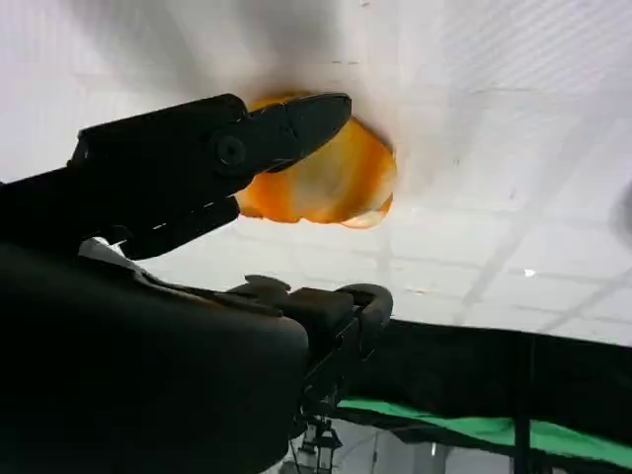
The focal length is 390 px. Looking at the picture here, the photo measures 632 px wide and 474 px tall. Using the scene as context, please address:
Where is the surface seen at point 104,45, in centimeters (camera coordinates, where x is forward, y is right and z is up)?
(18.2, -10.1, 9.3)

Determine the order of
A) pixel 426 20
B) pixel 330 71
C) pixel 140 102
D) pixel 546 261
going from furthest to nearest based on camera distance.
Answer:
pixel 546 261, pixel 140 102, pixel 330 71, pixel 426 20

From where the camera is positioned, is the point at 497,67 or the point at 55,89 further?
the point at 55,89

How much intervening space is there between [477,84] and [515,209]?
98 millimetres

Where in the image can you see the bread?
(336, 183)

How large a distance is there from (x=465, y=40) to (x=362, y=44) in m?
0.039

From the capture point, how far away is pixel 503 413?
2.204 feet

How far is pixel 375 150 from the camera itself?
7.51 inches

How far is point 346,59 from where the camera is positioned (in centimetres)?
16.4

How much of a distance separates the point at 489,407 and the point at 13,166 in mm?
755

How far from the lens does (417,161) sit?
20.9cm

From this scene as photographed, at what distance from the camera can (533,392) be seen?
2.232 feet

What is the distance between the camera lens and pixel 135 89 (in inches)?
8.02

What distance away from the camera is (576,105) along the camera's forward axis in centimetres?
15.6

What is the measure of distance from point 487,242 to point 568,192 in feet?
0.245

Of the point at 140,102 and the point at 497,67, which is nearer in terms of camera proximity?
the point at 497,67

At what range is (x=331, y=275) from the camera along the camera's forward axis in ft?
1.304

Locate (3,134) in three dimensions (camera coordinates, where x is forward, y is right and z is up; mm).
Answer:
(274, -224, 76)
